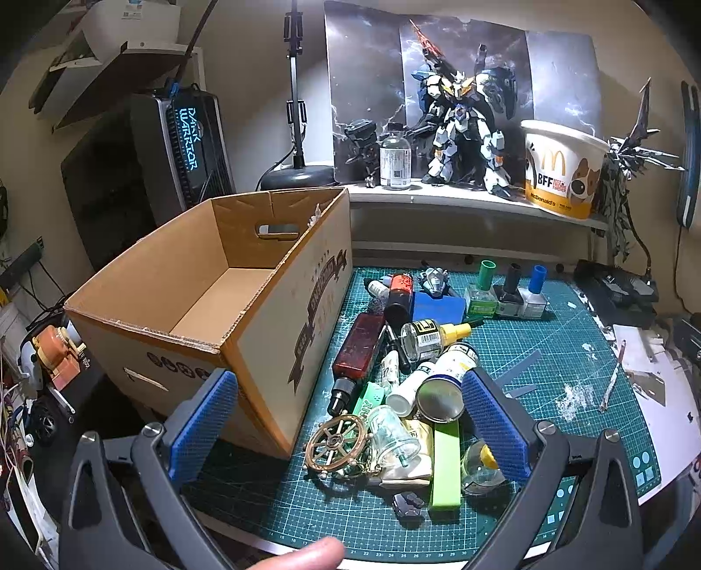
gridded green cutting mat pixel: column 547, row 364
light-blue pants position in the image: Can't see any light-blue pants.
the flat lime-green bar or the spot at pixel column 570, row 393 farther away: The spot at pixel column 570, row 393.
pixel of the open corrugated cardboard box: column 210, row 307
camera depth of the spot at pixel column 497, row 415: 0.076 metres.
